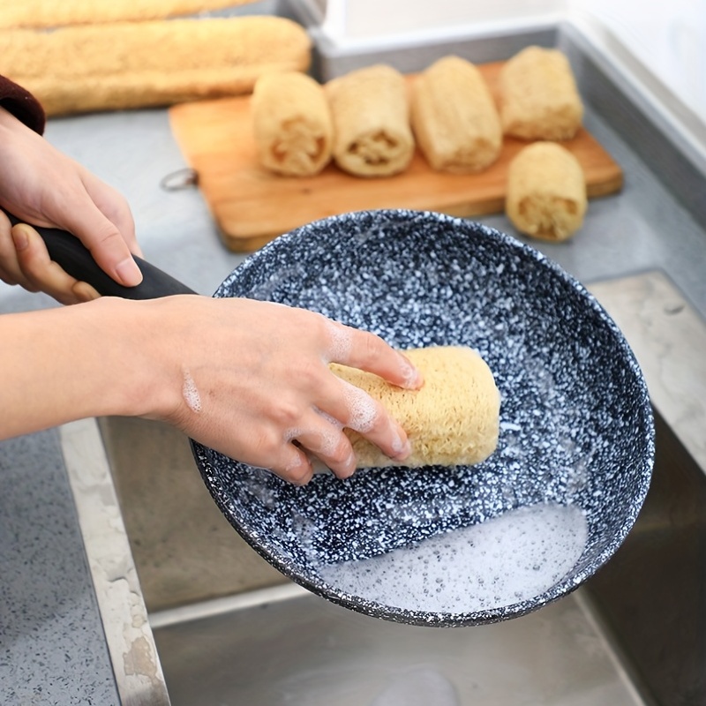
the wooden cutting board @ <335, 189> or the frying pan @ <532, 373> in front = frying pan
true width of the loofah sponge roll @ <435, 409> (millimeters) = 68
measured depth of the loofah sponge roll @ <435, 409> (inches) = 32.1
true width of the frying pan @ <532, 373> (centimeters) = 24.1
